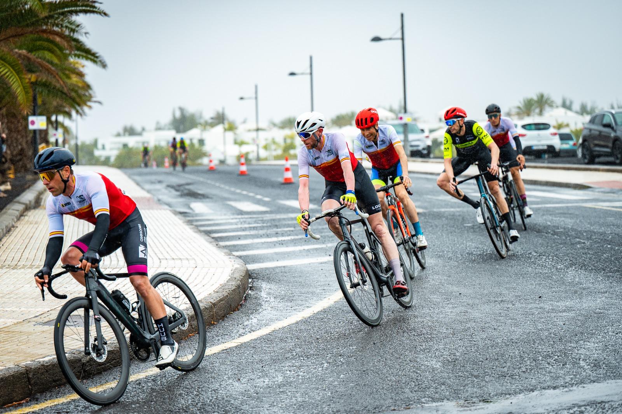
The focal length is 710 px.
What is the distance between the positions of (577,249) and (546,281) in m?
2.17

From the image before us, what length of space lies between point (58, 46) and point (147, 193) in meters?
5.43

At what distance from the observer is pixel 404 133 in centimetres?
3622

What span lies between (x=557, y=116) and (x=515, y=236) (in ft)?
222

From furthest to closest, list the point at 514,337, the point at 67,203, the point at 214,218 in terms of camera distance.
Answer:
the point at 214,218, the point at 514,337, the point at 67,203

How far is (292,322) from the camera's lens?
6508mm

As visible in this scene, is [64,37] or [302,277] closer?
[302,277]

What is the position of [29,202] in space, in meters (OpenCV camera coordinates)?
(-6.56, -0.11, 16.67)

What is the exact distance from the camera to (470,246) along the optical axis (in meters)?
10.5

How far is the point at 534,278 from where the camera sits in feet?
26.1

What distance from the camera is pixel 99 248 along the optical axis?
15.1 feet

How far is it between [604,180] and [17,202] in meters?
15.4

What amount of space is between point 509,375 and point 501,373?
0.06 meters

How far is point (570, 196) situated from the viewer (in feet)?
55.6

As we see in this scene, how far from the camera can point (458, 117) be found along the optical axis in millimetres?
9234

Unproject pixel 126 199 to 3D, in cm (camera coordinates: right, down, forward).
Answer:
(-131, -6, 508)

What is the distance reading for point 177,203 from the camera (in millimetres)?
19625

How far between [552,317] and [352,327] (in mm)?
1723

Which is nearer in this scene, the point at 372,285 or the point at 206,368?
the point at 206,368

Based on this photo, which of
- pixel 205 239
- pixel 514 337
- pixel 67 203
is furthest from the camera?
pixel 205 239

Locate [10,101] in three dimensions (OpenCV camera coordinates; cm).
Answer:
(-891, -312, 2117)

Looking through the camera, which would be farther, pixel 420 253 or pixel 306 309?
pixel 420 253

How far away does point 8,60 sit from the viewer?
15.5 metres
